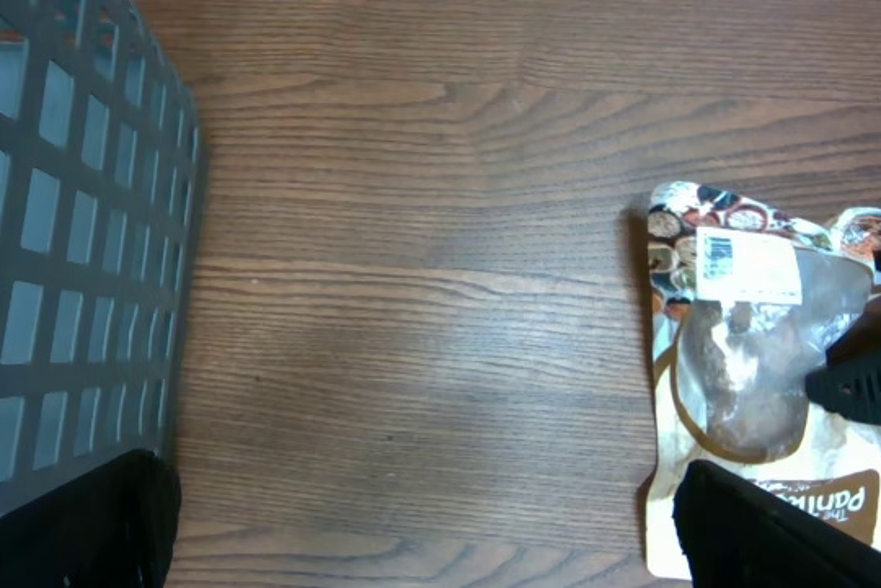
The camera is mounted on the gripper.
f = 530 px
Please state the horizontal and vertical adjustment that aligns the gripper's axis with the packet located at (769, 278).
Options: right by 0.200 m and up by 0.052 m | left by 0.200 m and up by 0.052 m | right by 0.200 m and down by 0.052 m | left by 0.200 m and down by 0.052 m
right by 0.200 m and down by 0.052 m
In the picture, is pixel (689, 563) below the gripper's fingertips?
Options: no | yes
yes
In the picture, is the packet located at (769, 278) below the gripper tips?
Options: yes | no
no
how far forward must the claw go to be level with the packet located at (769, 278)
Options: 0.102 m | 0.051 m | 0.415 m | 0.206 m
0.206 m
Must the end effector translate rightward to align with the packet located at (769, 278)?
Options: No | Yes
Yes
